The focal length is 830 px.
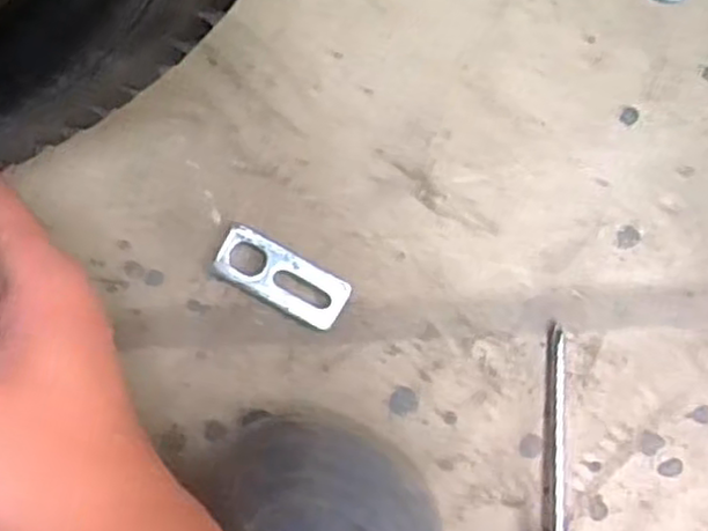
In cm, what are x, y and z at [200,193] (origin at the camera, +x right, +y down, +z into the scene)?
(-6.6, -3.1, 35.5)

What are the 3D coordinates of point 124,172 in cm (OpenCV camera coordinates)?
(-9.8, -4.0, 35.0)

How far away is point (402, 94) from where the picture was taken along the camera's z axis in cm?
36.3

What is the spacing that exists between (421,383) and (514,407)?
0.04 m

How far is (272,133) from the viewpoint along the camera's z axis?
358 millimetres

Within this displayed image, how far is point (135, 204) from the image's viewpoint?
1.154ft

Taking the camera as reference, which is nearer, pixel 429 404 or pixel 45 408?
pixel 45 408

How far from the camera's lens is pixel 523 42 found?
37.2 cm

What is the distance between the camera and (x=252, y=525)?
1.063 feet

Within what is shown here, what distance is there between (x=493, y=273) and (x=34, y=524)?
0.746 ft

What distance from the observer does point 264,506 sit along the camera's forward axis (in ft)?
1.07

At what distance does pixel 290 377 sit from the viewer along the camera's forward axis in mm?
369

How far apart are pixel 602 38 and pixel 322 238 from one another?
15.3cm

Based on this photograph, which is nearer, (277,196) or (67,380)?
(67,380)

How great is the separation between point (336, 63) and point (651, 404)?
21.4 cm

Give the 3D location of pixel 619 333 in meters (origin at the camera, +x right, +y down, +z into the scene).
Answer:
(0.120, 0.031, 0.391)

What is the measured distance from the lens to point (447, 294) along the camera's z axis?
37.8 centimetres

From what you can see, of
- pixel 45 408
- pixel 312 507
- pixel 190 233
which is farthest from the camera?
pixel 190 233

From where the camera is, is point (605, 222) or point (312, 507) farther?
point (605, 222)

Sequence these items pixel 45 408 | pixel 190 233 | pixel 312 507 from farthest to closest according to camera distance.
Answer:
pixel 190 233 → pixel 312 507 → pixel 45 408

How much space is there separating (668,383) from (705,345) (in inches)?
0.96

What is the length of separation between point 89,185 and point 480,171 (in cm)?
17.1

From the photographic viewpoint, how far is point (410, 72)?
363 millimetres
